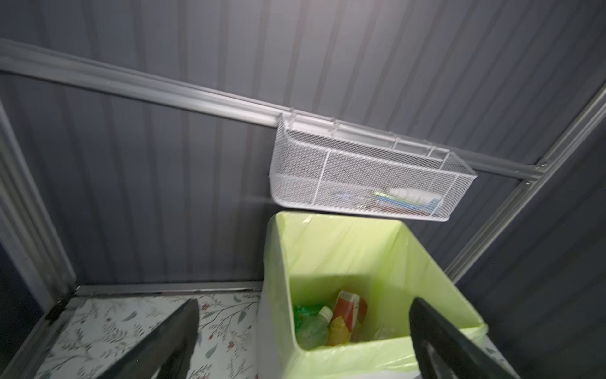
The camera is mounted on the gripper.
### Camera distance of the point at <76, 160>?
About 37.4 cm

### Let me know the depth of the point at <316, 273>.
About 49.3 cm

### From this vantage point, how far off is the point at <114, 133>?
About 36.4 cm

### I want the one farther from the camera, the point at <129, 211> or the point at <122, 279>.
The point at <122, 279>

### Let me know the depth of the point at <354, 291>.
About 54.5 cm

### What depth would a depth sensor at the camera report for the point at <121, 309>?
About 48.2 cm

